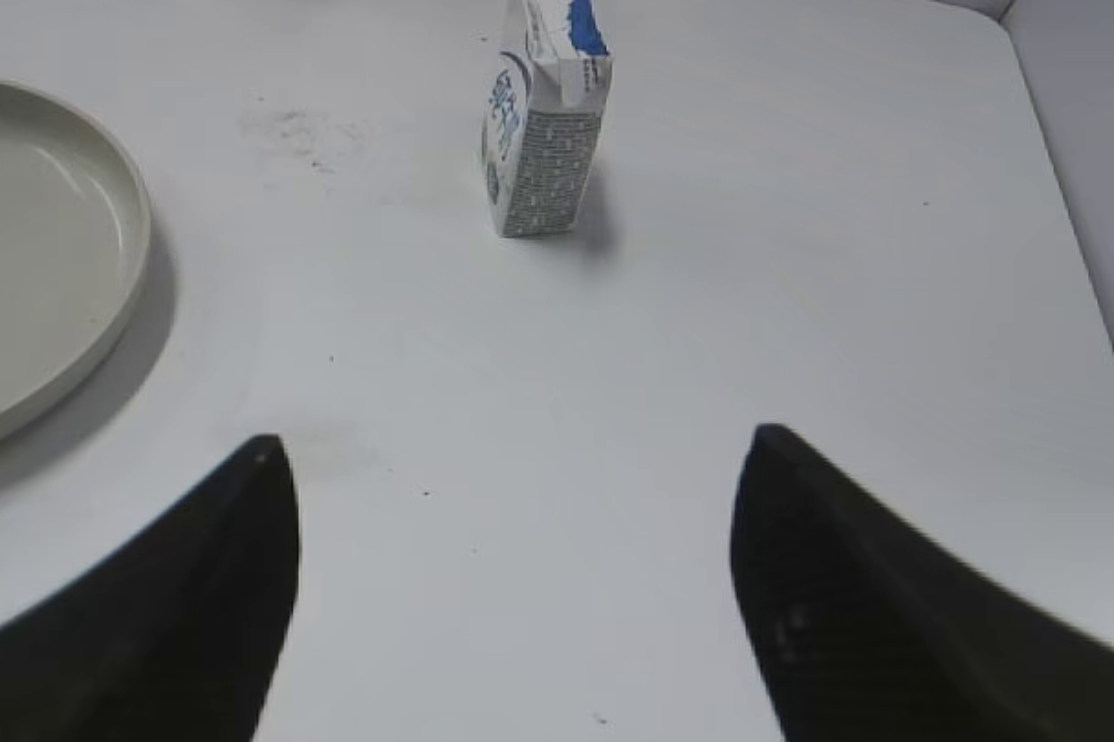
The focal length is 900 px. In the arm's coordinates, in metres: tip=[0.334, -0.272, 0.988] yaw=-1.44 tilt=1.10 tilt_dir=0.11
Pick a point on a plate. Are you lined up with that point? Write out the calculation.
Plate: at (52, 224)
Going straight down, the gripper lands: below the image
Gap right in the image ≈ -0.198 m
Gap up in the image ≈ 0.237 m
Image right, in the arm's axes = (cos(yaw), sin(yaw)) = (cos(-1.44), sin(-1.44)) = (0.130, -0.991)
Image up, in the arm's axes = (-sin(yaw), cos(yaw)) = (0.991, 0.130)
Move = gap right * image right + gap up * image up = -0.198 * (0.130, -0.991) + 0.237 * (0.991, 0.130) = (0.209, 0.227) m
Target = tip + move = (0.334, -0.272) + (0.209, 0.227) = (0.543, -0.045) m
Distance to move = sqrt(0.209^2 + 0.227^2) = 0.309 m
Lined up (within 0.02 m)? 0.309 >= 0.02, so no
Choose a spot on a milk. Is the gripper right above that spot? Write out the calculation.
Milk: at (545, 116)
Going straight down, the gripper lands: below the image
Gap right in the image ≈ 0.020 m
Gap up in the image ≈ 0.254 m
Image right, in the arm's axes = (cos(yaw), sin(yaw)) = (cos(-1.44), sin(-1.44)) = (0.130, -0.991)
Image up, in the arm's axes = (-sin(yaw), cos(yaw)) = (0.991, 0.130)
Move = gap right * image right + gap up * image up = 0.020 * (0.130, -0.991) + 0.254 * (0.991, 0.130) = (0.254, 0.013) m
Target = tip + move = (0.334, -0.272) + (0.254, 0.013) = (0.588, -0.259) m
Distance to move = sqrt(0.254^2 + 0.013^2) = 0.254 m
Lined up (within 0.02 m)? 0.254 >= 0.02, so no
